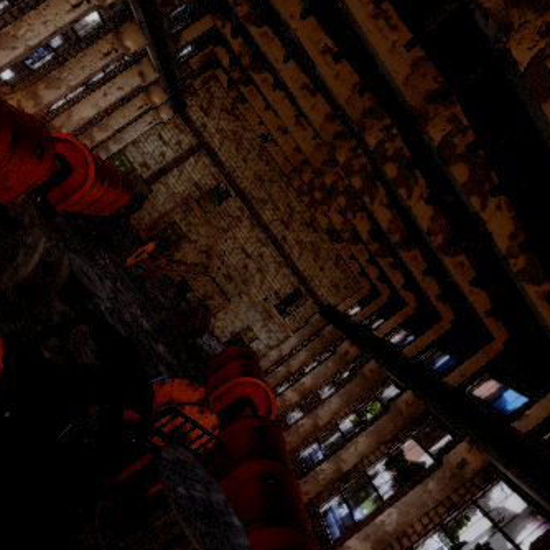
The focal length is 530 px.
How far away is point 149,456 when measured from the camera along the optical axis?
223 inches

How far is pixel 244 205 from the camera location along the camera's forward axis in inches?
1398

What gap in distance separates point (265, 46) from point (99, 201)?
956 centimetres

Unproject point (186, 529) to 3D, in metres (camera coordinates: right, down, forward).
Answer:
(-0.75, 2.22, 4.62)

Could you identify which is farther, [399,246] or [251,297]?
[251,297]

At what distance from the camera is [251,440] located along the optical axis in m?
14.3

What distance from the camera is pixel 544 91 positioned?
29.4ft

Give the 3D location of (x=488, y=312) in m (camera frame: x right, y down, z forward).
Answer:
(7.75, 1.34, 18.56)

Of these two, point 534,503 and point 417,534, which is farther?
point 417,534

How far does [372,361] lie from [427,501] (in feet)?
30.2

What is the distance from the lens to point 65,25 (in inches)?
654

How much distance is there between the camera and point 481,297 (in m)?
18.7

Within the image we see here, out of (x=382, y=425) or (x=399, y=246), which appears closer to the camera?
(x=382, y=425)

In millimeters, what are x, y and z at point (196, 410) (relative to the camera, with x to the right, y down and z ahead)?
(-1600, 2853, 11125)

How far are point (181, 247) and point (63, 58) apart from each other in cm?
1636

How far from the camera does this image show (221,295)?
32.9m

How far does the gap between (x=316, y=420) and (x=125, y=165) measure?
20.6 metres

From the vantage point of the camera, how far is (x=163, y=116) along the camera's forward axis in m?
34.2

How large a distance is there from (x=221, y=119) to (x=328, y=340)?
15945 millimetres

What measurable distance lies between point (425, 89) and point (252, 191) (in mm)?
22890

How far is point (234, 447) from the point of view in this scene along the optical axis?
14258 millimetres

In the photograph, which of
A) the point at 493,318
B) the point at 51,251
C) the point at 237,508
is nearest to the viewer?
the point at 237,508

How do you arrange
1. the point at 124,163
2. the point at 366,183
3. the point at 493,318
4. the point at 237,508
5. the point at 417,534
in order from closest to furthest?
1. the point at 237,508
2. the point at 417,534
3. the point at 493,318
4. the point at 366,183
5. the point at 124,163
